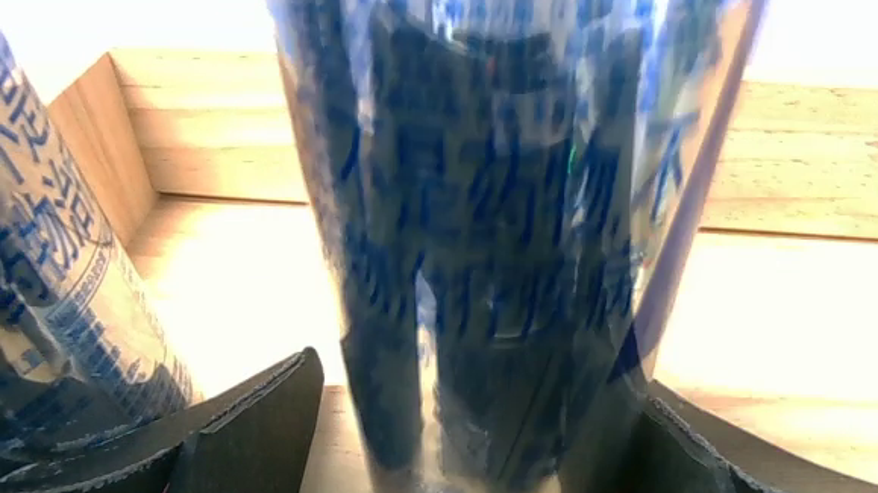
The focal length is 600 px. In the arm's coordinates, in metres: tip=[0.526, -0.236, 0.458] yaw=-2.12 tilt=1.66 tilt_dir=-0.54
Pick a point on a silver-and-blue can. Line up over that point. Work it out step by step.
Silver-and-blue can: pixel (510, 97)
Spot straight below the gripper: (457, 391)
Error right in the picture ≈ 0.002 m
Error up in the picture ≈ -0.042 m, after correcting for the viewing angle (in raw pixels, the point is above the landing spot)
Picture right, in the arm's axes = (cos(yaw), sin(yaw)) = (cos(-2.12), sin(-2.12)) = (-0.522, -0.853)
Picture up, in the arm's axes = (-sin(yaw), cos(yaw)) = (0.853, -0.522)
Move = error right × picture right + error up × picture up = 0.002 × (-0.522, -0.853) + (-0.042) × (0.853, -0.522) = (-0.037, 0.020) m
New position = tip + move = (0.526, -0.236) + (-0.037, 0.020) = (0.489, -0.216) m
Distance to move = √((-0.037)² + 0.020²) = 0.042 m
Lined up already (within 0.02 m)? 0.042 ≥ 0.02, so no
